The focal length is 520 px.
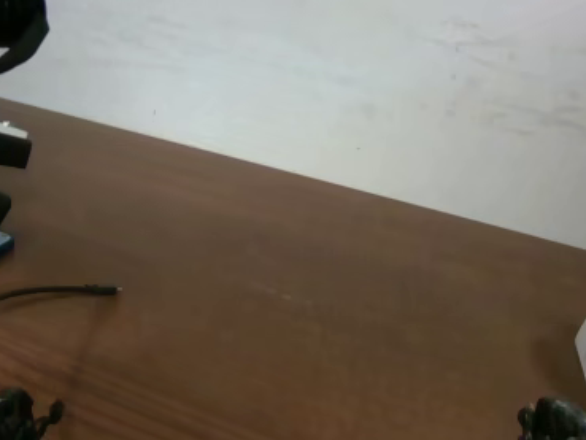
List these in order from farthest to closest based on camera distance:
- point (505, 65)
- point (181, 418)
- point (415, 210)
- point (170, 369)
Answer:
point (415, 210) → point (505, 65) → point (170, 369) → point (181, 418)

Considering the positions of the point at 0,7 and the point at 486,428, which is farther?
the point at 486,428

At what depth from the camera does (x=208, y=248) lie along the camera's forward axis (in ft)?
1.526

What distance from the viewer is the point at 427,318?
427mm

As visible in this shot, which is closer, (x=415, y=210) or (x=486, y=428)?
(x=486, y=428)

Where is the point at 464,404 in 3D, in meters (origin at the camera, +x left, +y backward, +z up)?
(-0.116, -0.347, -0.125)

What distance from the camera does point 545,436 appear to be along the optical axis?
0.090m

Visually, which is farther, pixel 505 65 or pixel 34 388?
pixel 505 65

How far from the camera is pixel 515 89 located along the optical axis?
538mm

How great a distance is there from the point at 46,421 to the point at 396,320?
0.857 ft

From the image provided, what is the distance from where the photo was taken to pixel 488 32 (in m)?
0.523

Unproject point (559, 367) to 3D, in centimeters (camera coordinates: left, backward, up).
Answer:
(-20.7, -40.0, -11.5)

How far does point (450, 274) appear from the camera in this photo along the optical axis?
49.7cm

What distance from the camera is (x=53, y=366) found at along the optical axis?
0.316 m

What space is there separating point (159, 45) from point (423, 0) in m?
0.310

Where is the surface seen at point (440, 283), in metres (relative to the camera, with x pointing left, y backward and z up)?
(-0.137, -0.479, -0.059)

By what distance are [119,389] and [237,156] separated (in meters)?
0.398

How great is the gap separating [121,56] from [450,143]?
413 mm

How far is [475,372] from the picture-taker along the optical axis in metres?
0.377

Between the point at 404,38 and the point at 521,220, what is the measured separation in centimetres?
24.4

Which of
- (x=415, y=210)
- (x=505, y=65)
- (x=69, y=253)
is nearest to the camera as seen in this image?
(x=69, y=253)

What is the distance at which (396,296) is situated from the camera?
0.448 m

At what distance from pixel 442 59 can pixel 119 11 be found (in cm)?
38.2
